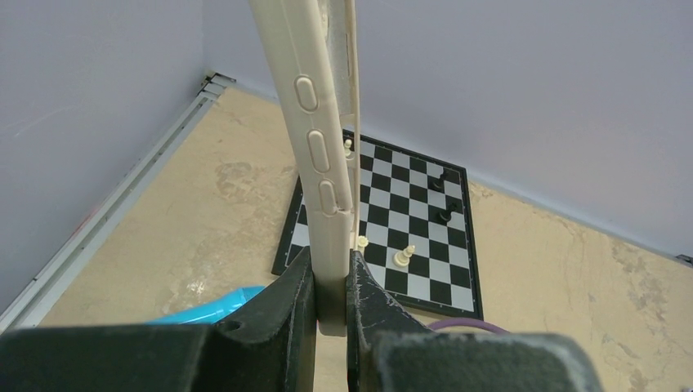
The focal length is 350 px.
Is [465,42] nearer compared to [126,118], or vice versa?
[126,118]

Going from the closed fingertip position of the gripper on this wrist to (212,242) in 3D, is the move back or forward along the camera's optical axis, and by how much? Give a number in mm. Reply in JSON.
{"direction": "forward", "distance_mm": 332}

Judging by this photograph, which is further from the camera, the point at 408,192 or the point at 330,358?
the point at 408,192

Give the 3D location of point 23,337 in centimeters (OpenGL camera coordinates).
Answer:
(-3.1, -1.3, -3.3)

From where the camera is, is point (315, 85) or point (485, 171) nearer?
point (315, 85)

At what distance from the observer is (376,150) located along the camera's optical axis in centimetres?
65.7

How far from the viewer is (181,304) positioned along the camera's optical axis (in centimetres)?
42.3

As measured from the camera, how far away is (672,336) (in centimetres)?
63.6

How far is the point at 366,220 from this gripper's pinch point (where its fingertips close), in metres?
0.407

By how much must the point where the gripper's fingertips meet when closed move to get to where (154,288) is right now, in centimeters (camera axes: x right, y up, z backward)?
(-23.3, -8.5, -27.6)

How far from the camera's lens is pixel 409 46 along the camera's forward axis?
22.58 inches

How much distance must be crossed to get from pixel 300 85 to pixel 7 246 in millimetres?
476

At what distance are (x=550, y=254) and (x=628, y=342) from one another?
18.4 cm

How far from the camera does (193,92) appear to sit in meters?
0.676

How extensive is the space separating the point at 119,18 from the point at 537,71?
1.948 ft

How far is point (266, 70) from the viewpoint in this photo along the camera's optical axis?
2.191 feet

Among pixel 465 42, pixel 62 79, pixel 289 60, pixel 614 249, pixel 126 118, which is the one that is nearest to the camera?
pixel 289 60

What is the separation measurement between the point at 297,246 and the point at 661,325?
2.264 ft

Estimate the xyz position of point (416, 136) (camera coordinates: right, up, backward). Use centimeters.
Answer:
(12.9, 12.5, -70.5)

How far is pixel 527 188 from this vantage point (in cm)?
74.4

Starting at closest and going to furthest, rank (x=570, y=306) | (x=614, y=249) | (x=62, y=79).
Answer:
(x=62, y=79) < (x=570, y=306) < (x=614, y=249)

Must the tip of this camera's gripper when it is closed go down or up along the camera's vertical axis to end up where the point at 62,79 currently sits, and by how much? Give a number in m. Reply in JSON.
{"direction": "up", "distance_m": 0.151}

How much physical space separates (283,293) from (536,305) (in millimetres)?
608

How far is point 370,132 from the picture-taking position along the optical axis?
69.7 centimetres

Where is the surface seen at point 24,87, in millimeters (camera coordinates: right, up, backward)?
(-310, 105, -328)

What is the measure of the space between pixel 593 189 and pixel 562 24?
1.202 ft

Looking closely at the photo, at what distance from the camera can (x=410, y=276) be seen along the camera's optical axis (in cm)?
51.9
